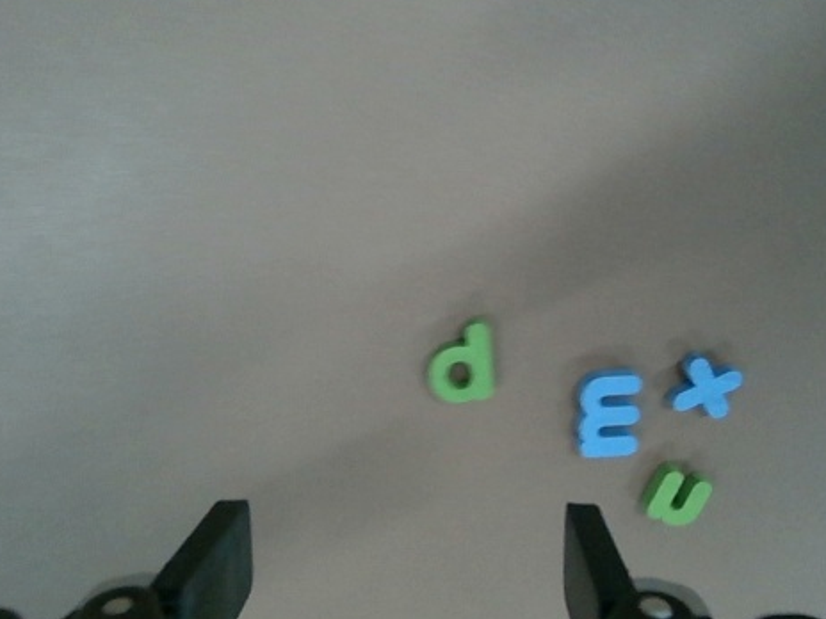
The small blue x-shaped letter at [711, 385] is how far from the camera?
Estimated at 28.4 cm.

Report fingertip-to-small green letter at [469, 358] range.
Approximately 11.5 cm.

In order to align with the small blue x-shaped letter at [711, 385], should the arm translate left or right?
Right for the small blue x-shaped letter at [711, 385].

Point the gripper at the small blue x-shaped letter at [711, 385]: going by the camera picture, up or down?
It has to go up to point at the small blue x-shaped letter at [711, 385].

